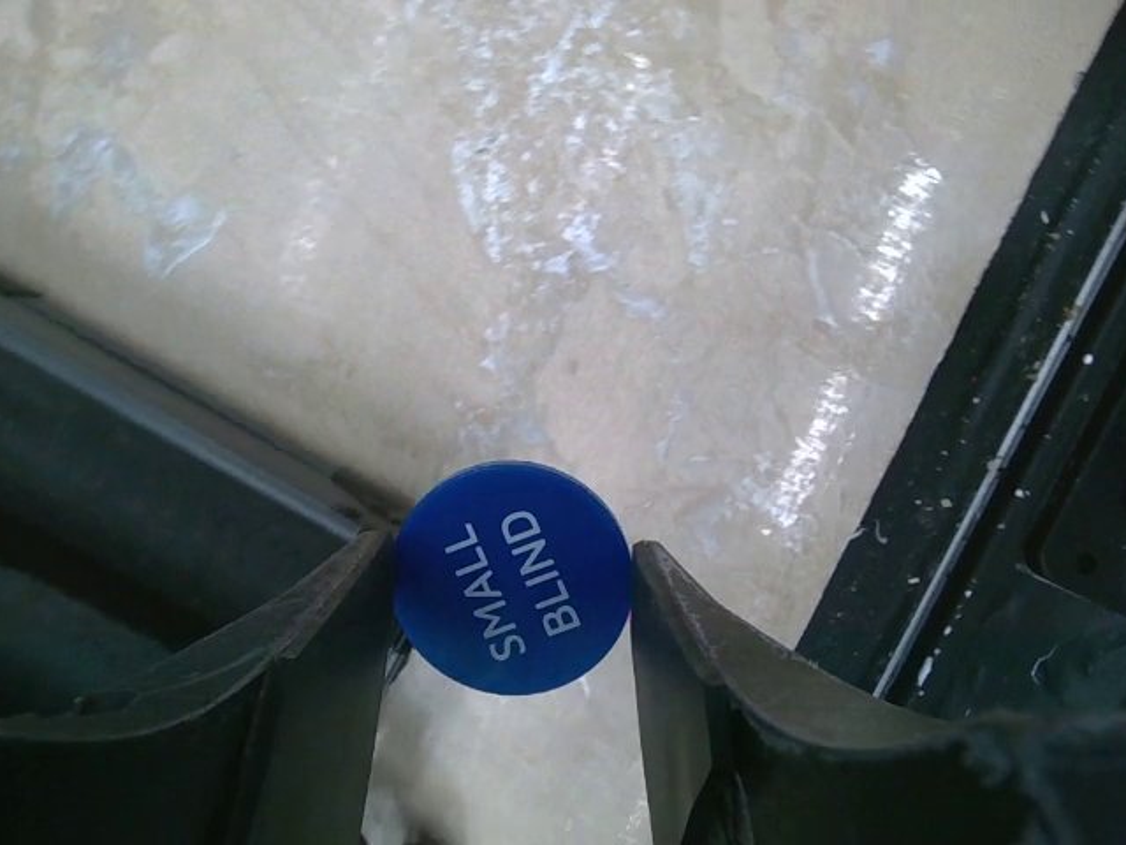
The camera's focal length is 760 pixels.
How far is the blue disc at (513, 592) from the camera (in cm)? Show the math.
Physical span ≈ 4.2 cm
Endpoints: (513, 462), (513, 694)
Span in the image = 694 - 462 = 232 px
Distance = focal length × physical span / span in the image = 760 × 4.2 / 232 = 13.8 cm
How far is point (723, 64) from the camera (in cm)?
24.0
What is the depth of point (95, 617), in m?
0.23
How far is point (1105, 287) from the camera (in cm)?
24.4
